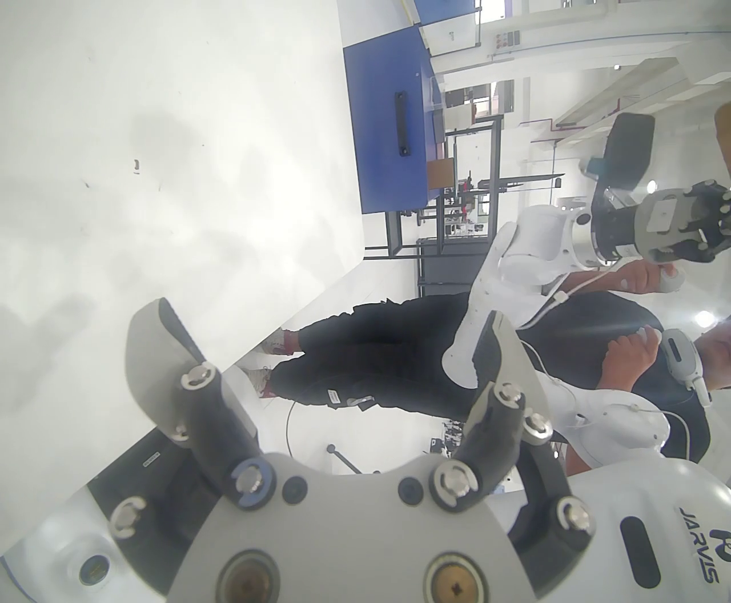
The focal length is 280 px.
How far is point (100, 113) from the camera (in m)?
0.184
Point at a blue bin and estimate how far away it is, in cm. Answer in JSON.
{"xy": [388, 143], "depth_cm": 67.2}
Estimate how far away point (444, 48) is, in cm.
461.7
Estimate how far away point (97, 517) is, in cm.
42.7
